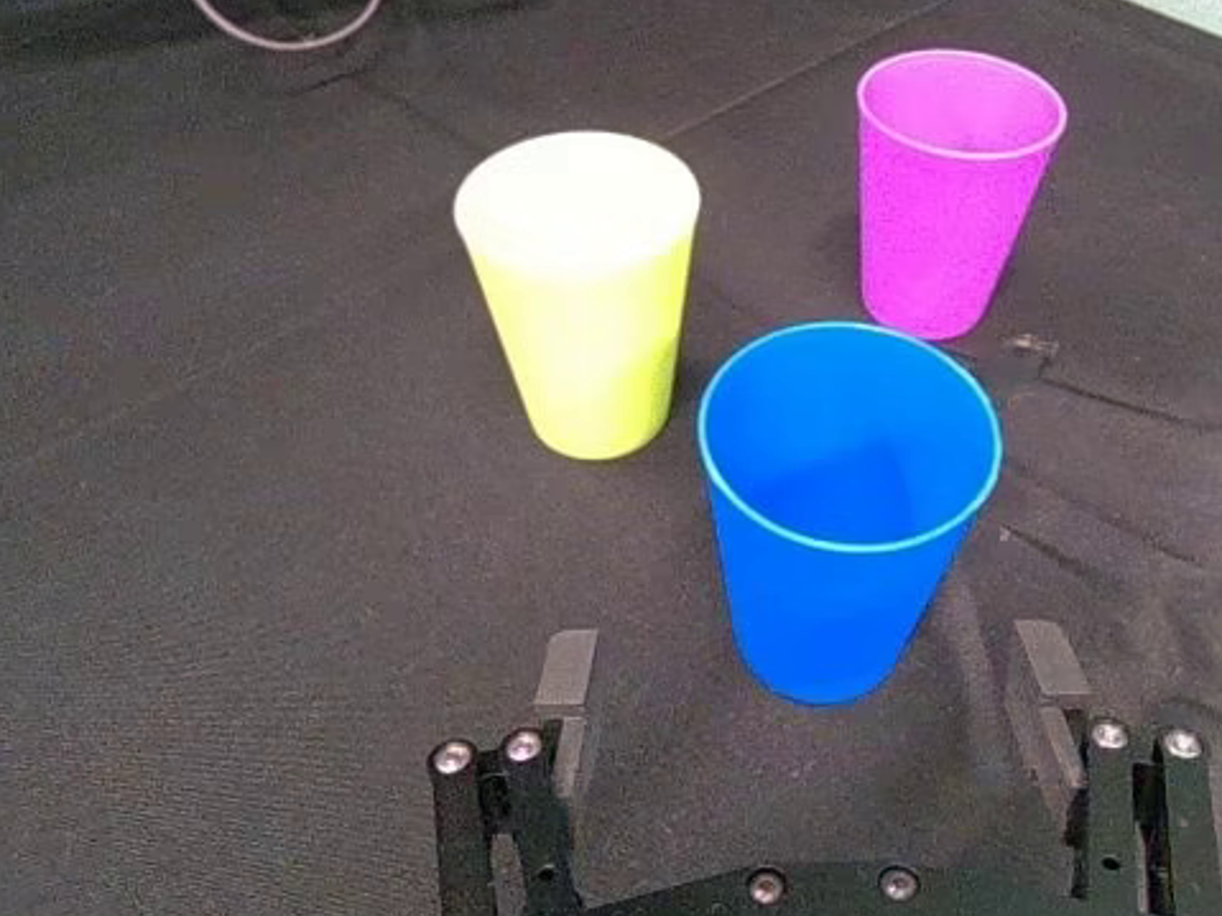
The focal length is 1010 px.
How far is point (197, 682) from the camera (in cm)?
25.1
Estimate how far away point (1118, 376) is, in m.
0.34
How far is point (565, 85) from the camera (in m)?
0.47
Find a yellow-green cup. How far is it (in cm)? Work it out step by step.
Pixel: (575, 223)
Edge pixels: (551, 136), (660, 428)
Span in pixels = sqrt((660 - 551)**2 + (428 - 136)**2) = 312 px
True span ~ 9.2 cm
Distance = focal length * true span / span in pixels = 1010 * 9.2 / 312 = 29.8 cm
